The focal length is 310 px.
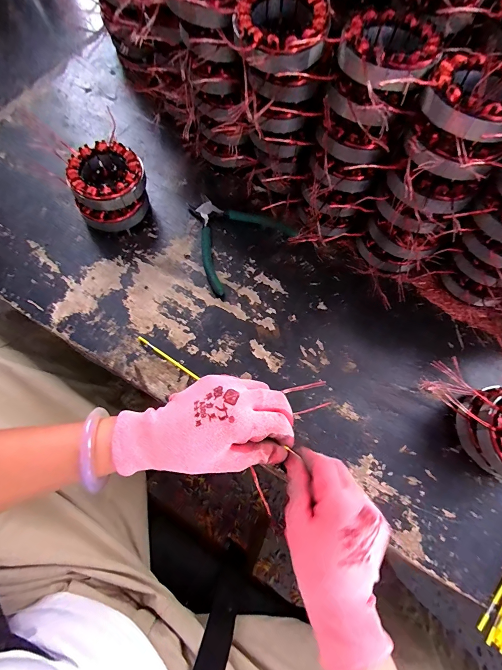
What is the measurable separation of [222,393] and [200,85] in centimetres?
33.3

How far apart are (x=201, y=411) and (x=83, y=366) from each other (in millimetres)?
338

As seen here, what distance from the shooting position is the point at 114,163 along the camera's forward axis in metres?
0.400

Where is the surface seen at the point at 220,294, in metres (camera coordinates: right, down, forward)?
(-0.038, -0.050, 0.387)

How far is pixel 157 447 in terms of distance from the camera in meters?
0.250

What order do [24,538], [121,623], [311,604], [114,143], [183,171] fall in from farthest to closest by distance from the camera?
[183,171]
[114,143]
[24,538]
[121,623]
[311,604]

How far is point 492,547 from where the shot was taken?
11.77 inches

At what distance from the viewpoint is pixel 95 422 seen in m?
0.264

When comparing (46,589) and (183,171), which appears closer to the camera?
(46,589)

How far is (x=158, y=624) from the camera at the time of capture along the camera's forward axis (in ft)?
1.110

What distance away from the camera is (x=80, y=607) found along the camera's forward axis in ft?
1.030

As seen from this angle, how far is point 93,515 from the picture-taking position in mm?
402

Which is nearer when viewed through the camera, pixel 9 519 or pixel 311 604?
pixel 311 604

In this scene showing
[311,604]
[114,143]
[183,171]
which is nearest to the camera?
[311,604]

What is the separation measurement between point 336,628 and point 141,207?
18.23 inches

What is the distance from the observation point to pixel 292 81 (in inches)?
12.11

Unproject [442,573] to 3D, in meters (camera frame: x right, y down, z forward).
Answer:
(0.178, 0.221, 0.290)

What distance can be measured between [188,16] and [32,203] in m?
0.291

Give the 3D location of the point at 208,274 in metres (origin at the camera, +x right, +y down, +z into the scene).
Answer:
(-0.054, -0.076, 0.396)

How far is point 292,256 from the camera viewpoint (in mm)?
414

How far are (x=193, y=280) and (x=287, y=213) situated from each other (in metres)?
0.156

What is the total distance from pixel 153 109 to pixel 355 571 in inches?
24.26

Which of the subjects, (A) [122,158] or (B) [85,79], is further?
(B) [85,79]
